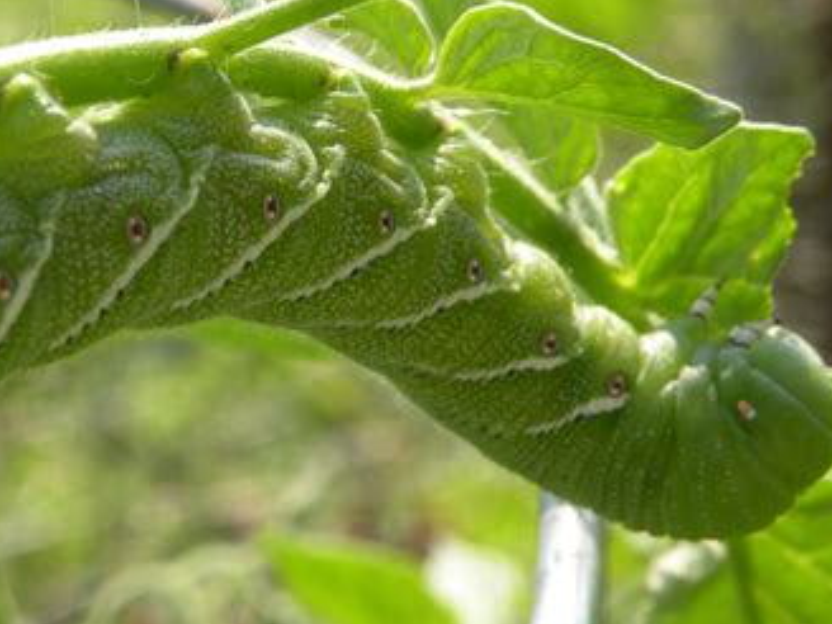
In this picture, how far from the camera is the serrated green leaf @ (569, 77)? 19cm
